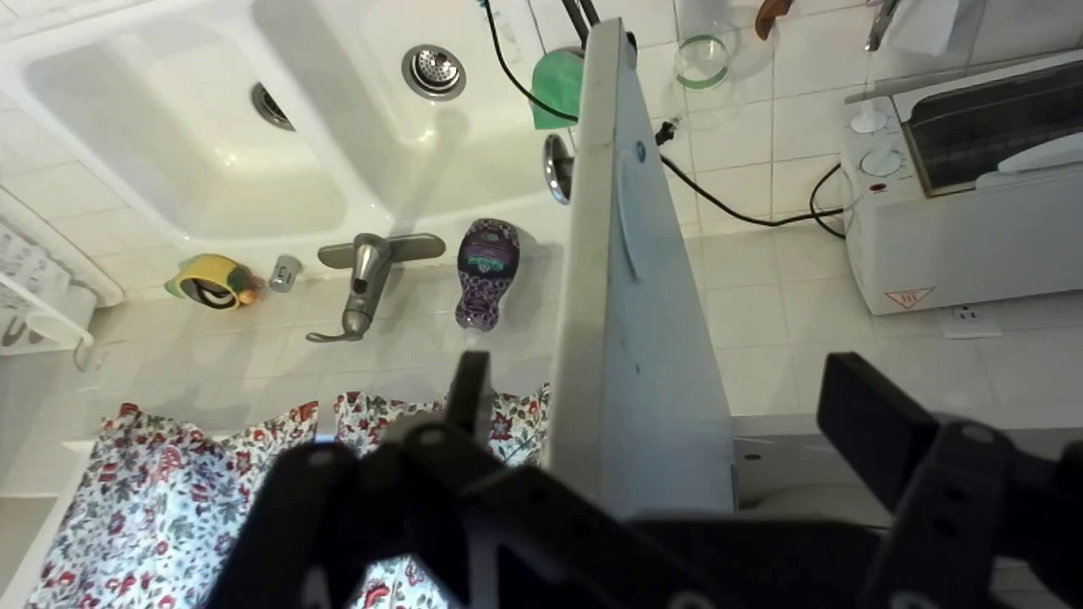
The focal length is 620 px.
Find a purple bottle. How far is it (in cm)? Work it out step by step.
Location: (486, 271)
Edges: (459, 273), (514, 278)
Size in the image = sqrt((514 - 459)**2 + (278 - 273)**2) = 55 px
True size ~ 9.1 cm
Depth = focal length * true size / size in the image = 620 * 9.1 / 55 = 102.6 cm
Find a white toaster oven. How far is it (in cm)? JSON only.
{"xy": [956, 228], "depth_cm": 70.2}
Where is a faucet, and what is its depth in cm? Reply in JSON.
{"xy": [364, 283], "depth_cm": 92.1}
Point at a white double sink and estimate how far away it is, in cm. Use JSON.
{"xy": [321, 127], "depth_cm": 97.6}
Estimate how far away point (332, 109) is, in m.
1.000
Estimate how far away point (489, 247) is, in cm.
102.6
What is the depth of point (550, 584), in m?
0.081
